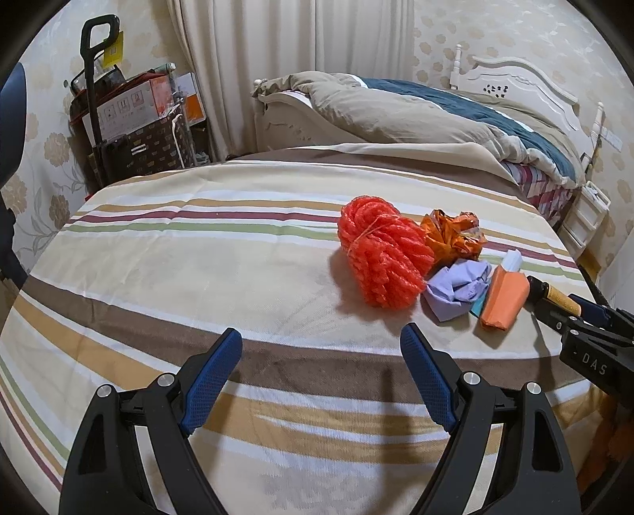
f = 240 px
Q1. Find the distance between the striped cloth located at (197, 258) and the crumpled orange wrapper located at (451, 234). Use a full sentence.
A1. The crumpled orange wrapper located at (451, 234) lies at a distance from the striped cloth located at (197, 258) of about 19.8 cm.

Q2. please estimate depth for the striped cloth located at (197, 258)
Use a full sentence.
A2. The estimated depth of the striped cloth located at (197, 258) from the camera is 18.2 cm.

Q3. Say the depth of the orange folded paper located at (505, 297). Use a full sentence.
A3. The distance between the camera and the orange folded paper located at (505, 297) comes out to 13.4 cm.

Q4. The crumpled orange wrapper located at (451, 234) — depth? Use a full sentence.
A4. The range from the camera to the crumpled orange wrapper located at (451, 234) is 15.9 cm.

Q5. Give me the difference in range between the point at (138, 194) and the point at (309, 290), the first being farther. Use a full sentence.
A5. Along the optical axis, the point at (138, 194) is offset behind the point at (309, 290) by 9.9 cm.

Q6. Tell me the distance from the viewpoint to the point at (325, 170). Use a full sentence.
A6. The estimated depth of the point at (325, 170) from the camera is 27.5 cm.

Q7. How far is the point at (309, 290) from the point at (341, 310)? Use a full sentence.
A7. Measured in 3D, the distance from the point at (309, 290) to the point at (341, 310) is 2.6 cm.

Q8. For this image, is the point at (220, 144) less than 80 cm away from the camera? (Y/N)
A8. N

